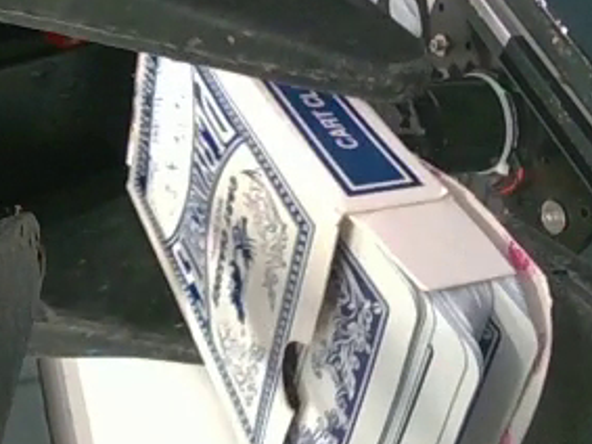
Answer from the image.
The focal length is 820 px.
* **depth of the point at (x=141, y=174):** 187 mm
* **the point at (x=243, y=195) depth (from camera):** 137 mm
* **nearest pick (the point at (x=306, y=19), the point at (x=1, y=45)):** the point at (x=306, y=19)
* **the point at (x=586, y=89) camera depth:** 458 mm
* **the point at (x=139, y=396) depth:** 2354 mm
